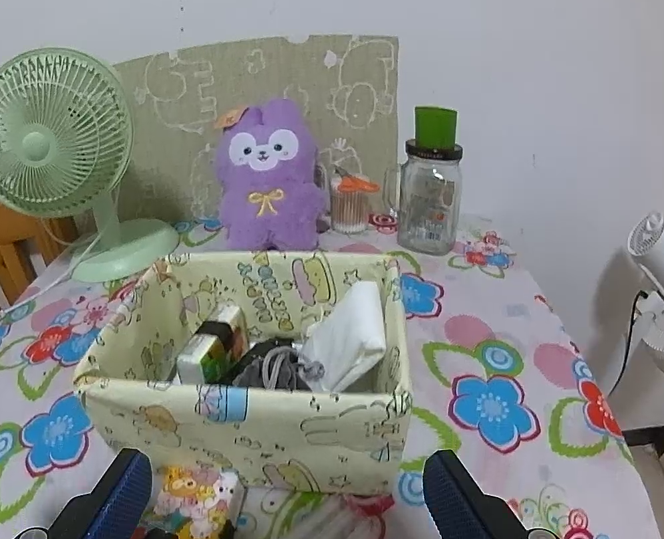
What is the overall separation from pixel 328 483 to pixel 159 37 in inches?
23.79

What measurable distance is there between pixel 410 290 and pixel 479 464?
22.5 centimetres

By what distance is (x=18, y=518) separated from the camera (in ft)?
0.634

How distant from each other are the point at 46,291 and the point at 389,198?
518mm

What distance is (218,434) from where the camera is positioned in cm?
20.1

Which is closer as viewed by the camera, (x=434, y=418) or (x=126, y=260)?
(x=434, y=418)

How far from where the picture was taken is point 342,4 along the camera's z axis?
1.602 ft

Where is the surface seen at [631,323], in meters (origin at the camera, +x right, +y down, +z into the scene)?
(0.509, 0.062, 0.555)

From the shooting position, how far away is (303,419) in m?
0.191

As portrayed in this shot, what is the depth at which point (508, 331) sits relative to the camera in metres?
0.387

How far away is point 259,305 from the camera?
1.086ft

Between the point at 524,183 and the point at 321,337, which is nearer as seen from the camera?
the point at 321,337

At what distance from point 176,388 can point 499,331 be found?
317 millimetres

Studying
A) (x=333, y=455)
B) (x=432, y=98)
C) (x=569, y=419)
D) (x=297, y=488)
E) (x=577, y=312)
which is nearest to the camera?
(x=333, y=455)

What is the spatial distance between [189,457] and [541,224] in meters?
0.654

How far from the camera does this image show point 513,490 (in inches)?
9.19

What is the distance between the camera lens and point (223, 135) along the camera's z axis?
529mm

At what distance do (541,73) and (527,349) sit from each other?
44.0 centimetres

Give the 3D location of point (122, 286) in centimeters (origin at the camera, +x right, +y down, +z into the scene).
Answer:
(-26.5, 1.3, 47.3)

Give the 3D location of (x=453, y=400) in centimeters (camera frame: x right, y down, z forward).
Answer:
(10.0, 10.1, 30.8)

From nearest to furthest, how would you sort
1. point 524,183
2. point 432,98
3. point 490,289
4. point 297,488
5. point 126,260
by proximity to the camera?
point 297,488 → point 490,289 → point 126,260 → point 432,98 → point 524,183

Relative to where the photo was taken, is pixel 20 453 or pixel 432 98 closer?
pixel 20 453

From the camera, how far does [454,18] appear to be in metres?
0.494
